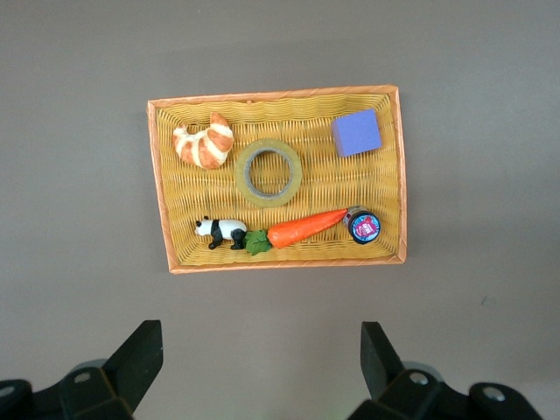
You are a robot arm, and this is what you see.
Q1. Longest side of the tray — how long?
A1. Approx. 40.2 cm.

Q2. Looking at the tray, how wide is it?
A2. Approx. 28.1 cm.

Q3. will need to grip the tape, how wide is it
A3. Approx. 11.0 cm.

